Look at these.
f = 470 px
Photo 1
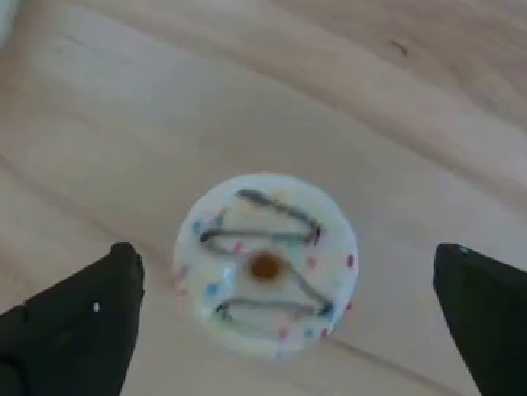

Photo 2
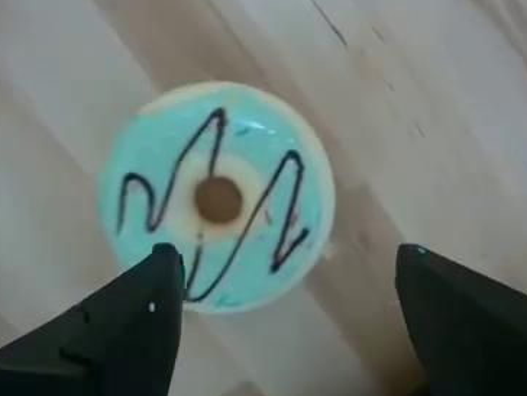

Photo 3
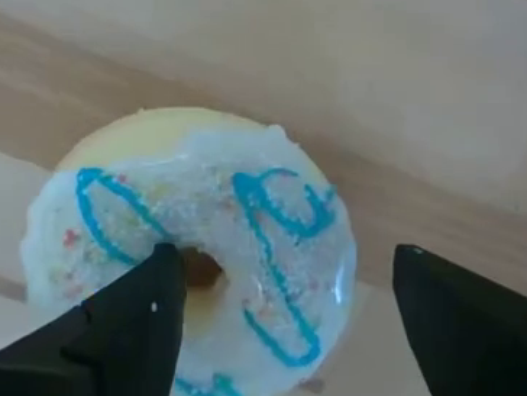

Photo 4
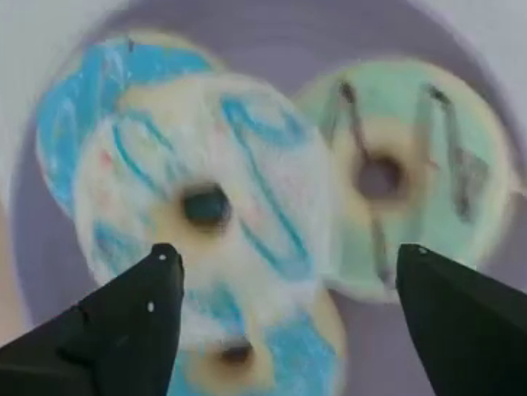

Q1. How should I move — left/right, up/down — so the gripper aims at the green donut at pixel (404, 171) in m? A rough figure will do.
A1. 0.04 m to the right and 0.00 m up

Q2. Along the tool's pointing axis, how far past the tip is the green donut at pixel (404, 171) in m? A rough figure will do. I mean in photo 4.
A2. 0.05 m

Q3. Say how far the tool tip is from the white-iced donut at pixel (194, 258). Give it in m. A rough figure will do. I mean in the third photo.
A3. 0.02 m

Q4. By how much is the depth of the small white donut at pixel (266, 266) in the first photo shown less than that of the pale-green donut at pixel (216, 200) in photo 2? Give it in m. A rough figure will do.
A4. 0.04 m

